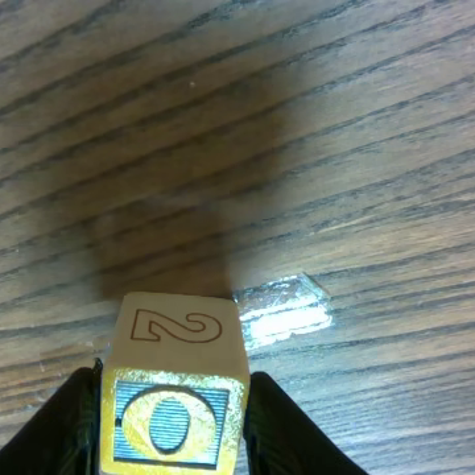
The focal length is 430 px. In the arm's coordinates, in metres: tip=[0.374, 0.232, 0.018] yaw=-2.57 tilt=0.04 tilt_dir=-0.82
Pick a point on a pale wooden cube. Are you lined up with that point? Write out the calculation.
Pale wooden cube: pixel (177, 364)
Spot straight below the gripper: (182, 392)
Offset right in the image ≈ -0.001 m
Offset up in the image ≈ 0.010 m
Image right, in the arm's axes = (cos(yaw), sin(yaw)) = (cos(-2.57), sin(-2.57)) = (-0.841, -0.541)
Image up, in the arm's axes = (-sin(yaw), cos(yaw)) = (0.541, -0.841)
Move = offset right × image right + offset up × image up = -0.001 × (-0.841, -0.541) + 0.010 × (0.541, -0.841) = (0.006, -0.008) m
Target = tip + move = (0.374, 0.232) + (0.006, -0.008) = (0.380, 0.224) m
Distance to move = √(0.006² + (-0.008)²) = 0.010 m
Lined up (within 0.02 m)? 0.010 < 0.02, so yes
